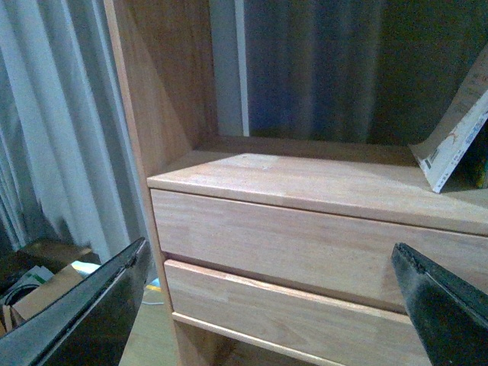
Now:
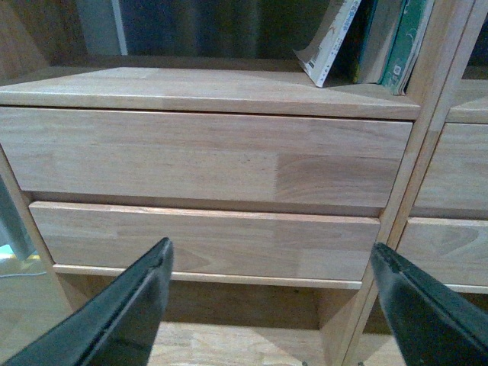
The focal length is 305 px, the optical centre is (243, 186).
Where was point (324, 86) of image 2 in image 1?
[442, 192]
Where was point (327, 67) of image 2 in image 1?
[446, 175]
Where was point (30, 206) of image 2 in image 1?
[165, 263]
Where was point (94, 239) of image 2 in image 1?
[208, 299]
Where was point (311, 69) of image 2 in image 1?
[427, 168]
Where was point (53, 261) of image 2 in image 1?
[173, 309]
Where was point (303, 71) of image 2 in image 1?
[418, 166]
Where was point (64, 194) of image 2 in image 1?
[190, 258]
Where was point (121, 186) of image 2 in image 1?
[237, 261]
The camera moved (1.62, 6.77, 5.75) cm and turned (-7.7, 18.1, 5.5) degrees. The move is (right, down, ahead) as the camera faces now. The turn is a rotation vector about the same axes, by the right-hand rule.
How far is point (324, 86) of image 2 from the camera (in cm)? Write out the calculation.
Match in image 1: (442, 192)
Lens distortion: small
Corrected for the turn = (442, 192) rotated by (7.7, -18.1, -5.5) degrees = (324, 140)
Parallax in y = 140 - 86 = 54 px
Pixels from centre = 140 - 186 = -46 px
Depth = (focal length * move down - pixels from centre * move ahead) / parallax = (305 * 6.77 - (-46) * 5.75) / 54 = (2064.85 - (-264.5)) / 54 = 2329.35 / 54 = 43.1 cm
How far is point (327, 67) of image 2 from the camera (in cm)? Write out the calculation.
Match in image 1: (446, 175)
Lens distortion: small
Corrected for the turn = (446, 175) rotated by (7.7, -18.1, -5.5) degrees = (326, 125)
Parallax in y = 125 - 67 = 58 px
Pixels from centre = 125 - 186 = -61 px
Depth = (focal length * move down - pixels from centre * move ahead) / parallax = (305 * 6.77 - (-61) * 5.75) / 58 = (2064.85 - (-350.75)) / 58 = 2415.6 / 58 = 41.6 cm
